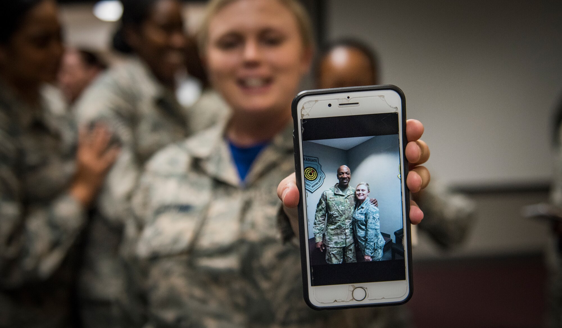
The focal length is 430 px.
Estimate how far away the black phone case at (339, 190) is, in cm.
37.6
